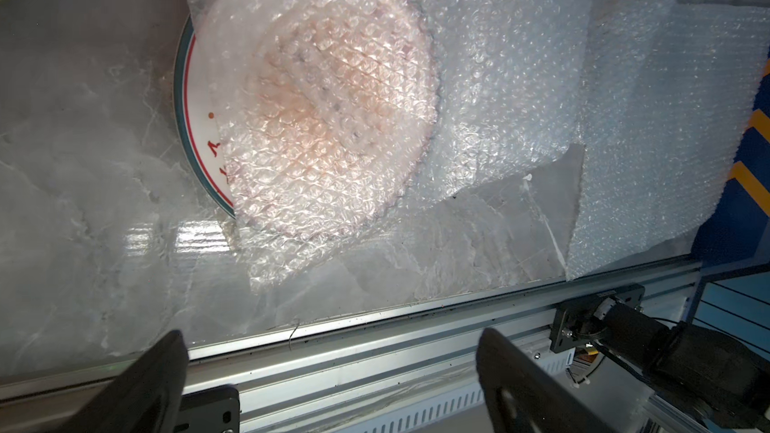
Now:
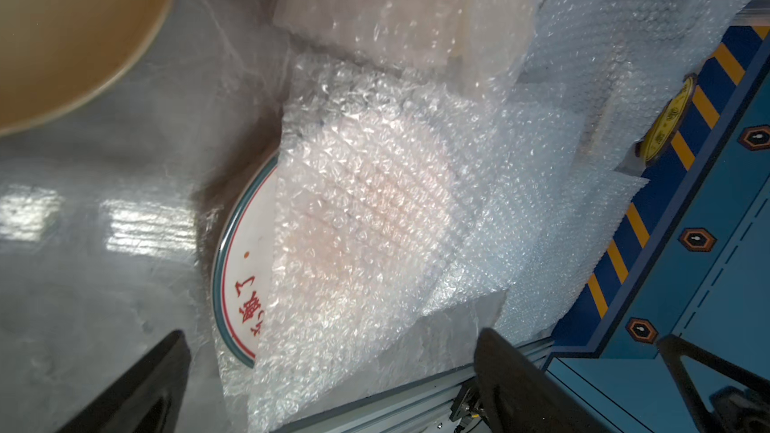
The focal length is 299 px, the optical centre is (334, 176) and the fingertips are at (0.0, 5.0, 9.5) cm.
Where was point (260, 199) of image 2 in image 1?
[196, 63]
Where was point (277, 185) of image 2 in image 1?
[205, 46]
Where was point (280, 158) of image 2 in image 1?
[194, 18]
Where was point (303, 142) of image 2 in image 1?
out of view
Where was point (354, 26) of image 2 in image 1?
out of view
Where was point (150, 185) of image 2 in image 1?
[117, 63]
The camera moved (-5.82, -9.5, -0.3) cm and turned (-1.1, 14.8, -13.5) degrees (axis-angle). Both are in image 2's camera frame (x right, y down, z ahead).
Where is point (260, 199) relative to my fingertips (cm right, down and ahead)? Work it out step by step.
Match in image 1: (196, 63)
Lens distortion: small
With the camera's turn undone = (196, 63) rotated by (1.1, -14.8, 13.5) degrees = (125, -7)
Parallax in y = -7 - 199 = -206 px
Pixels from centre = -7 - 176 = -183 px
Depth = (focal length * move down - pixels from centre * move ahead) / parallax = (299 * (-9.5) - (-183) * (-0.3)) / (-206) = (-2840.5 - 54.9) / (-206) = -2895.4 / (-206) = 14.1 cm
Right of the camera = (x - centre x) * depth / focal length = (260 - 334) * 14.1 / 299 = -3.5 cm
Down from the camera = (y - centre y) * depth / focal length = (199 - 176) * 14.1 / 299 = 1.1 cm
Offset = (right, down, depth) - fingertips = (-3.5, 1.1, 14.1) - (0.0, 5.0, 9.5) = (-3.5, -3.9, 4.6) cm
Is that point where the fingertips would close? no
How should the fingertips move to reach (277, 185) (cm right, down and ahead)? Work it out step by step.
Match in image 1: (205, 46)
Lens distortion: small
With the camera's turn undone = (205, 46) rotated by (1.1, -14.8, 13.5) degrees = (141, -22)
Parallax in y = -22 - 185 = -207 px
Pixels from centre = -22 - 176 = -198 px
Depth = (focal length * move down - pixels from centre * move ahead) / parallax = (299 * (-9.5) - (-198) * (-0.3)) / (-207) = (-2840.5 - 59.4) / (-207) = -2899.9 / (-207) = 14.0 cm
Right of the camera = (x - centre x) * depth / focal length = (277 - 334) * 14.0 / 299 = -2.7 cm
Down from the camera = (y - centre y) * depth / focal length = (185 - 176) * 14.0 / 299 = 0.4 cm
Offset = (right, down, depth) - fingertips = (-2.7, 0.4, 14.0) - (0.0, 5.0, 9.5) = (-2.7, -4.6, 4.5) cm
Is that point where the fingertips would close? no
